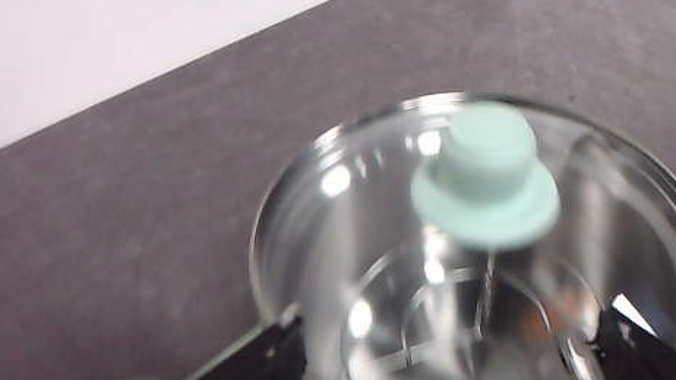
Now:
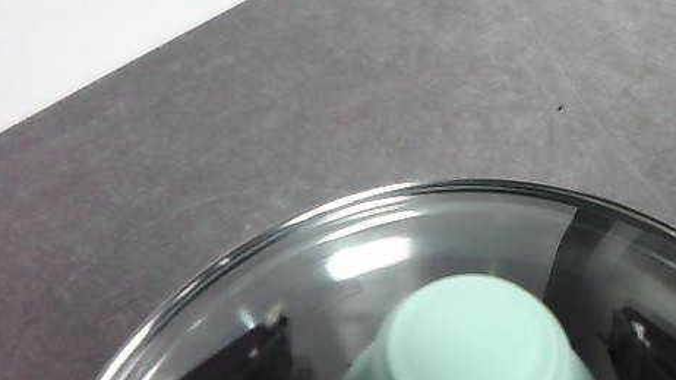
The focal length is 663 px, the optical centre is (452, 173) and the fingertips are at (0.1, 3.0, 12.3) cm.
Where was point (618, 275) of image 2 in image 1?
[599, 170]
